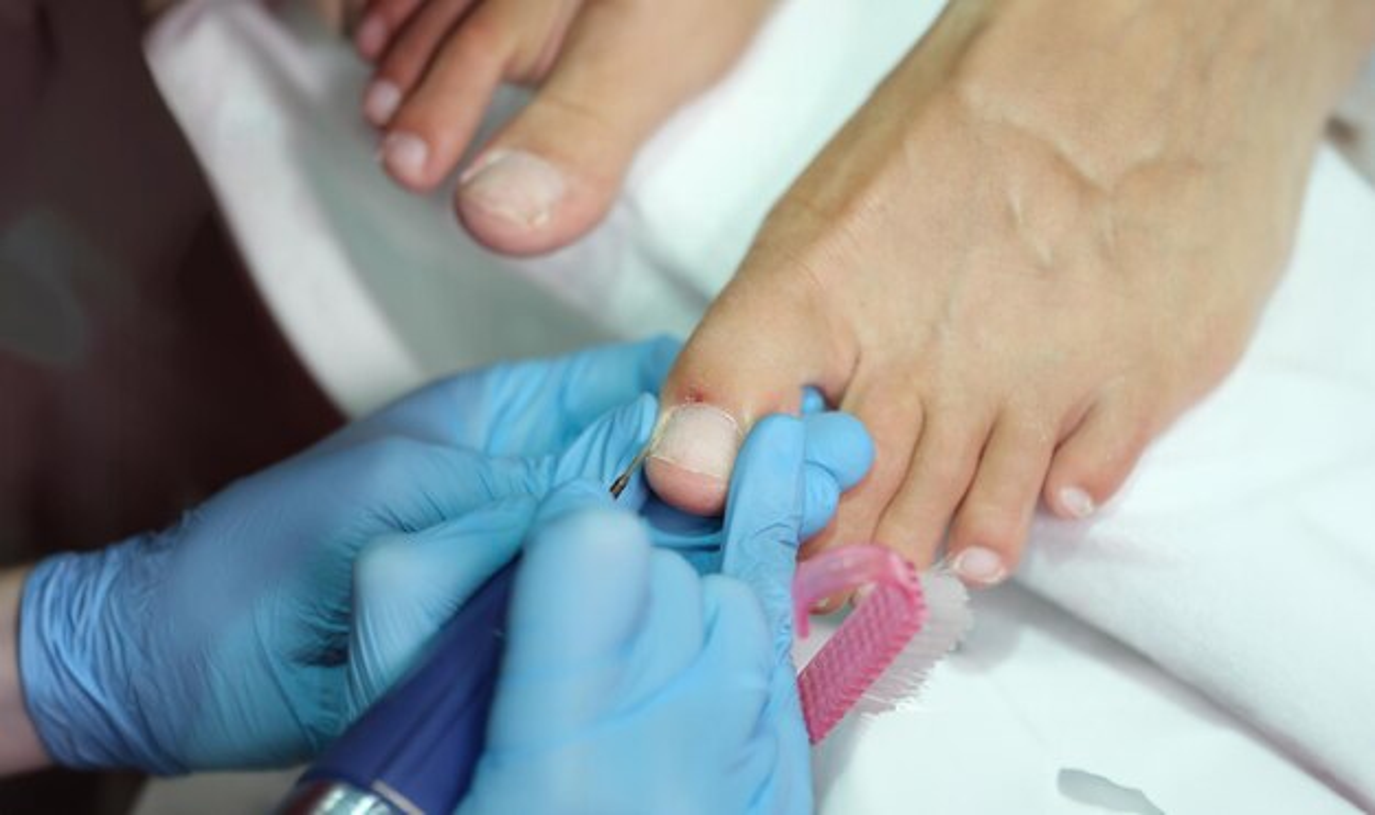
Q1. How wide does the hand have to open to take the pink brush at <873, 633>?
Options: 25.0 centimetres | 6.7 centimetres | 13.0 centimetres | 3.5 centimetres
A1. 3.5 centimetres

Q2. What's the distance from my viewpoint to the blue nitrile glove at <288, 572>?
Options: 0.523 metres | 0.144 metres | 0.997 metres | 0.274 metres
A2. 0.523 metres

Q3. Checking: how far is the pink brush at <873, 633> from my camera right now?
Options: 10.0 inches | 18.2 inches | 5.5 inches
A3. 18.2 inches

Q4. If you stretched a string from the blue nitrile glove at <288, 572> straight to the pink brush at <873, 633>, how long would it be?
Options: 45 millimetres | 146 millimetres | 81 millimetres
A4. 146 millimetres

